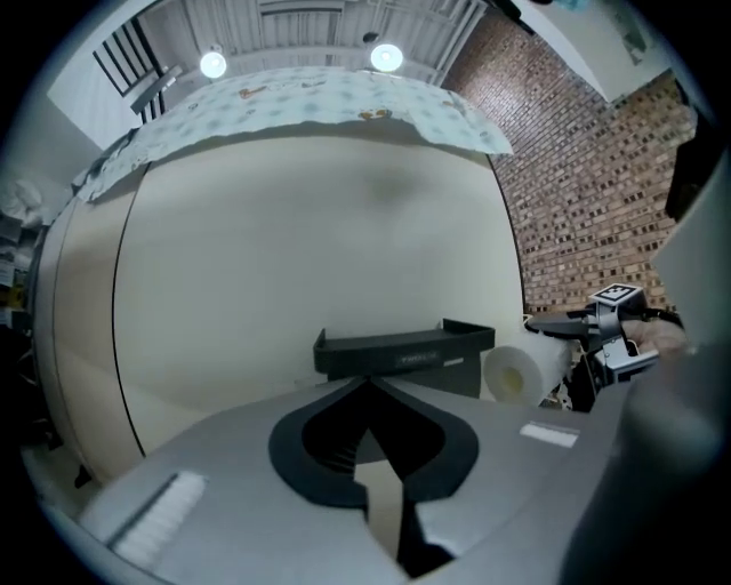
Is the distance from the camera to the spot at 473,318 greater than the distance to the spot at 235,286? Answer yes or no.
yes

what depth is the plain cream wall panel at 297,251 at
(Unit: mm) Reply in plain English.
Along the camera's viewing axis, the plain cream wall panel at 297,251 is 230 millimetres out.

How far is the matte black plastic wall holder from me, looking through this camera? (Unit: mm) Reply in plain English.
By my estimate, the matte black plastic wall holder is 133 millimetres from the camera.

Between the spot at 322,377 and the spot at 451,283, how far is it? (Unit: mm) Reply in plain English.
As the crow flies, the spot at 451,283 to the spot at 322,377 is 240 millimetres.

